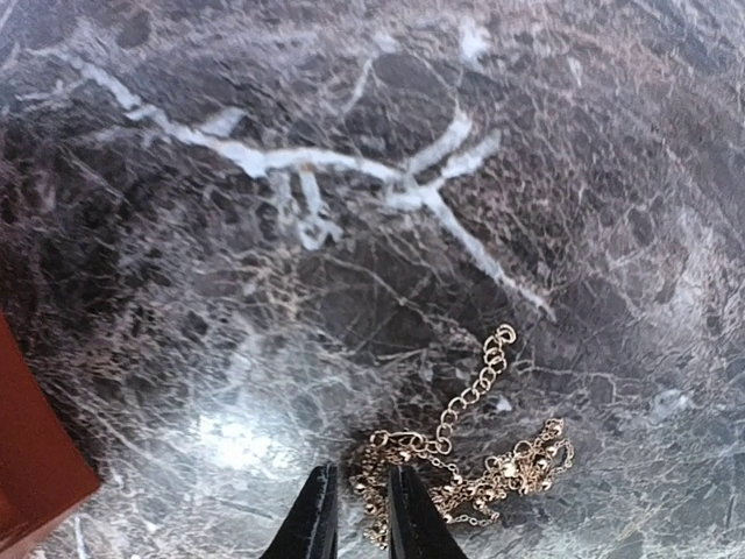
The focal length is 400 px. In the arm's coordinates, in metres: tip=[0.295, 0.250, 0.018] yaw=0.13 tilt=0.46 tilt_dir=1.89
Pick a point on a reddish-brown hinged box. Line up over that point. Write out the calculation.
Reddish-brown hinged box: pixel (48, 480)
Where the gripper would land: (365, 470)
Error right in the image ≈ -0.102 m
Error up in the image ≈ -0.012 m
Image right, in the arm's axes = (cos(yaw), sin(yaw)) = (cos(0.13), sin(0.13)) = (0.992, 0.130)
Image up, in the arm's axes = (-sin(yaw), cos(yaw)) = (-0.130, 0.992)
Move = error right · image right + error up · image up = -0.102 · (0.992, 0.130) + (-0.012) · (-0.130, 0.992) = (-0.100, -0.025) m
Target = tip + move = (0.295, 0.250) + (-0.100, -0.025) = (0.195, 0.225) m
Distance to move = √((-0.100)² + (-0.025)²) = 0.103 m
Lined up before moving (within 0.02 m)? 0.103 ≥ 0.02, so no
